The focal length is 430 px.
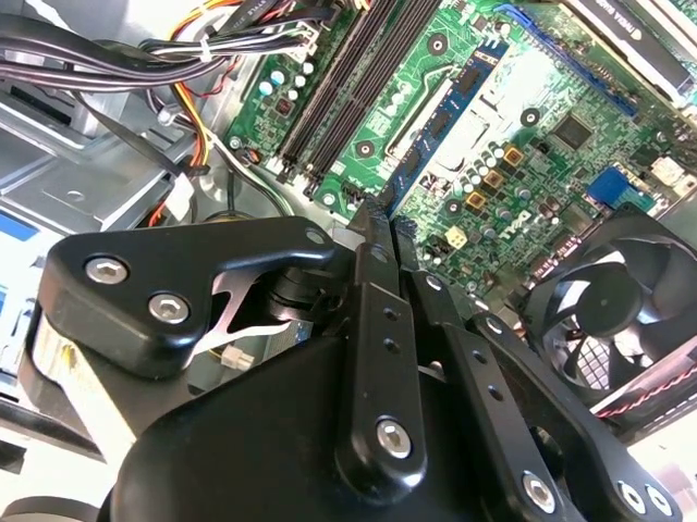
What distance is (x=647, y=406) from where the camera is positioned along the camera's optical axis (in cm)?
19.2

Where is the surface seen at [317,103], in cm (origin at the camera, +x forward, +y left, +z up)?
(26.1, 1.8, 9.4)

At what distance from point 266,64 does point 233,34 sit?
6.1cm

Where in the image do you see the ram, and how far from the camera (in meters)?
(435, 147), 0.180 meters

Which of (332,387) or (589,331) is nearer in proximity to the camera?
(332,387)

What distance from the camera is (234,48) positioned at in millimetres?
197

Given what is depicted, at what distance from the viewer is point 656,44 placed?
185 mm

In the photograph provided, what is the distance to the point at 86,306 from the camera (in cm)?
6.7

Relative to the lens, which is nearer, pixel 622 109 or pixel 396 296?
pixel 396 296

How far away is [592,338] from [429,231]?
128mm

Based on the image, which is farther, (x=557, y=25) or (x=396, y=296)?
(x=557, y=25)

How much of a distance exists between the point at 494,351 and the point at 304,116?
198 mm

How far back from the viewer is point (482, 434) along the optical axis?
0.238 feet

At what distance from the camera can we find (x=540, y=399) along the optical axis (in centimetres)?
9.9

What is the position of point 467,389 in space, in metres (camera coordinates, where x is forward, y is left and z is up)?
(0.082, -0.023, -0.025)

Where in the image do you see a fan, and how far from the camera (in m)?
(610, 315), 0.219 m

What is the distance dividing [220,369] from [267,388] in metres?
0.23

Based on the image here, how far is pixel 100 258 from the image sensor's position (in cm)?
7.5

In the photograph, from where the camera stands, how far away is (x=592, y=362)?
0.728 ft
